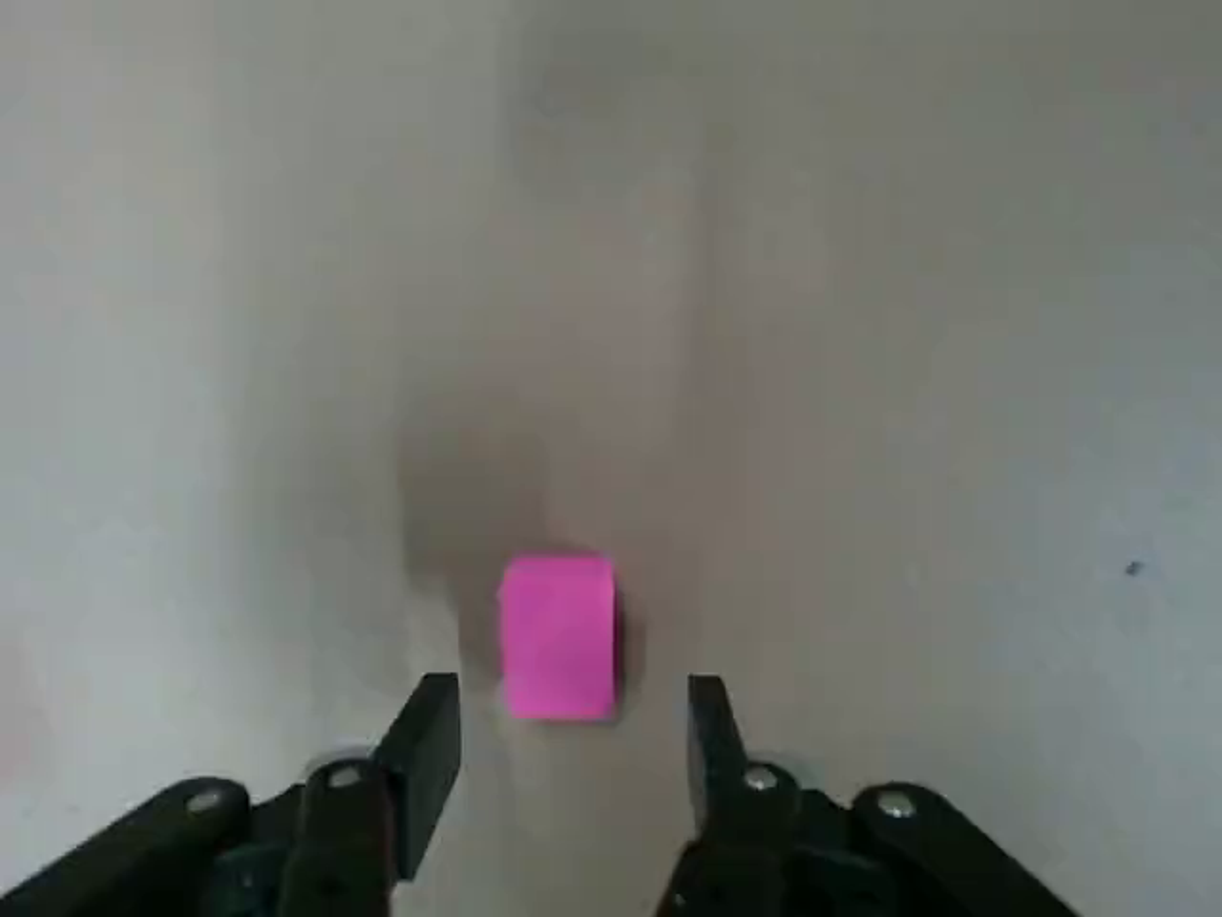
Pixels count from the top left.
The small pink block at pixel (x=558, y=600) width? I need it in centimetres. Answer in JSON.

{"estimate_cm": 2.4}

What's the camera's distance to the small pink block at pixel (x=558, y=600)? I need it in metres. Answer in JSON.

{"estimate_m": 0.155}

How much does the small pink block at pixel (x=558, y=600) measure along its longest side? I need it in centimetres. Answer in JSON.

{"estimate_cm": 3.5}

